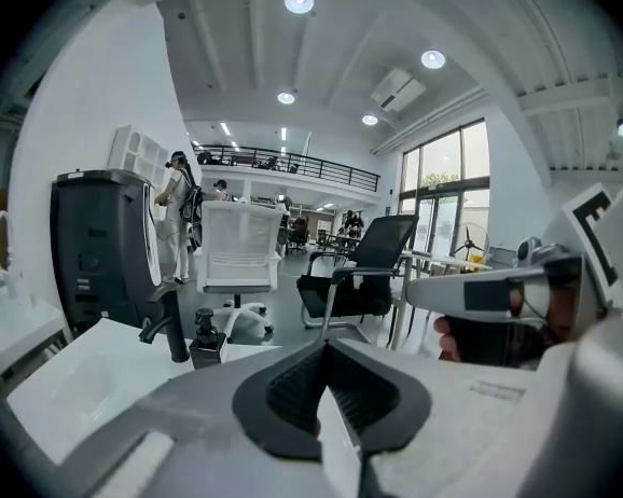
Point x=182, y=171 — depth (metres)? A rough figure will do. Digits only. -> 1.5
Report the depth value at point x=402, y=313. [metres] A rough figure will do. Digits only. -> 0.8
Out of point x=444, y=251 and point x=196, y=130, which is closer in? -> point x=444, y=251
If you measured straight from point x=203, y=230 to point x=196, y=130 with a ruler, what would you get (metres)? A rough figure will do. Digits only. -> 7.2
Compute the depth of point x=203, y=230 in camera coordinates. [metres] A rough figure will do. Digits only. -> 0.8
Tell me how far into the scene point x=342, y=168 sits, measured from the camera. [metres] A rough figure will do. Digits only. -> 5.7
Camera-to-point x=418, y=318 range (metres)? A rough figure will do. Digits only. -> 1.5
